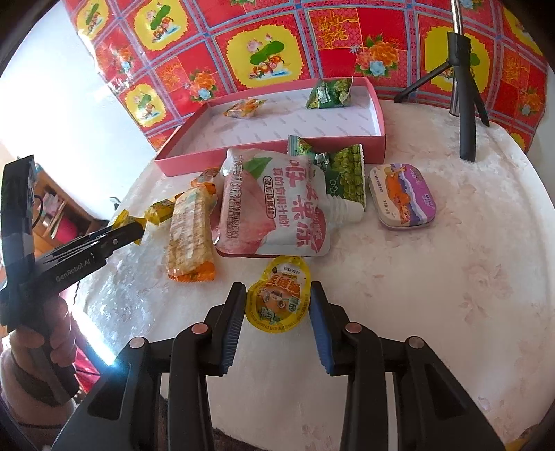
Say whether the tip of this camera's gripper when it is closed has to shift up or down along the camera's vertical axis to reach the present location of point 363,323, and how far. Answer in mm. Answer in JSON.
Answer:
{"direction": "down", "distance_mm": 19}

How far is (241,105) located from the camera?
0.279 m

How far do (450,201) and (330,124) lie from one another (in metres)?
0.162

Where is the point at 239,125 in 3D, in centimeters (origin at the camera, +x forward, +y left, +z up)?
(28.3, 5.8, 15.7)

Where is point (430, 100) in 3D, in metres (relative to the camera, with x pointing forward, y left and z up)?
(0.214, -0.231, 0.200)

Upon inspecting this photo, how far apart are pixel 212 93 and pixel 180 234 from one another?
11.50 inches

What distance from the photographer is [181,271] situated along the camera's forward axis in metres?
0.152

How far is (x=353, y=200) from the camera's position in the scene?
154 millimetres

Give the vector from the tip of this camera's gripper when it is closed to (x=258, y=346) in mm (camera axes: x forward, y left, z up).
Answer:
(-5, 14, -38)

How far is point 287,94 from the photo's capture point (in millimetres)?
289

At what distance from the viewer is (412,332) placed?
101 mm

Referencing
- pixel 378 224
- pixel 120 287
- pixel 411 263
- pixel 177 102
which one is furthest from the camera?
pixel 177 102

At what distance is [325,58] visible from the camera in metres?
0.222

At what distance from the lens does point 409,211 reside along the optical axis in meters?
0.128

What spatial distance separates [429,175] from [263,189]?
0.156 metres

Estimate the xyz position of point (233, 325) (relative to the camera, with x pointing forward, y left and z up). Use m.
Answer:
(0.085, 0.019, -0.040)

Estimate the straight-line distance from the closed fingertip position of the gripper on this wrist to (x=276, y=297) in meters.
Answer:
0.018

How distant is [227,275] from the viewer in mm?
158

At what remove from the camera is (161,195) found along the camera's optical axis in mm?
247

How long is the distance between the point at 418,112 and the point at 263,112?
0.749ft

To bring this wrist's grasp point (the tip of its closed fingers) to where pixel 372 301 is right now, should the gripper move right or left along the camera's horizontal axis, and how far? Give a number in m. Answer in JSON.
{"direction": "right", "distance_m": 0.058}

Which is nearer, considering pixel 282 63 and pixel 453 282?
pixel 453 282

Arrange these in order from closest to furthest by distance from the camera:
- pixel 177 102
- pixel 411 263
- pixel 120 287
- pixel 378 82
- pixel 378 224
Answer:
pixel 411 263 → pixel 378 224 → pixel 120 287 → pixel 378 82 → pixel 177 102

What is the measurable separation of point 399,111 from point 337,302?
0.263 meters

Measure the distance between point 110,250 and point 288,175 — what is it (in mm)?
161

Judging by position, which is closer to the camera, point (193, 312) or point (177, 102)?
point (193, 312)

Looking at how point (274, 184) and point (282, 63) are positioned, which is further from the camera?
point (282, 63)
